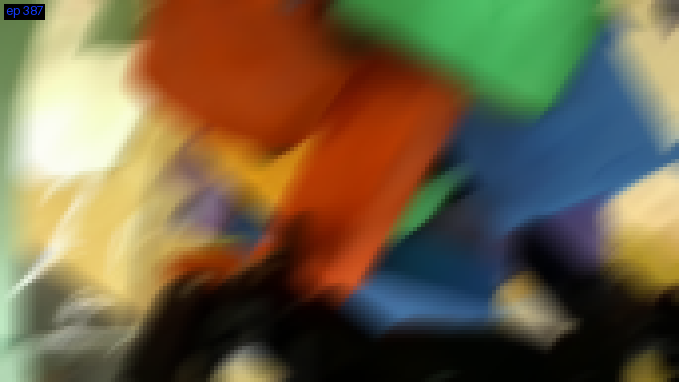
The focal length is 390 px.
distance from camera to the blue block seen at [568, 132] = 16 centimeters
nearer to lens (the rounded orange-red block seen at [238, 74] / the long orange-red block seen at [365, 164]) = the rounded orange-red block
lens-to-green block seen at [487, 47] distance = 12 centimeters
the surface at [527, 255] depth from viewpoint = 15 centimeters
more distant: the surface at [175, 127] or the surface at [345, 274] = the surface at [175, 127]
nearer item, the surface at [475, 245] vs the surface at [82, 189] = the surface at [475, 245]
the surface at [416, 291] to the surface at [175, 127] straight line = 26 centimeters
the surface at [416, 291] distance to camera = 19 centimeters
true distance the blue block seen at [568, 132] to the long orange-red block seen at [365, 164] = 9 centimeters
